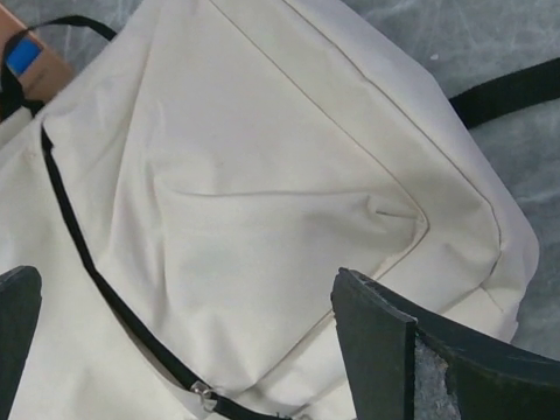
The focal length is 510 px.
Prompt: The gripper needs to line up with the black strap located at x=544, y=82; what side-to-side move does that take? Reply in plain English.
Response: 9.1 inches right, approximately.

Prompt: Check whether the bag located at x=249, y=158 sits less than 2 inches away from the jaw tips. Write 1 for yes and 0 for no.
Response: 0

Prompt: How much further along its pointing direction must the tool tip go to reach the level of the black strap located at x=544, y=82? Reply in plain English.
Response: The black strap located at x=544, y=82 is 8.1 inches ahead.

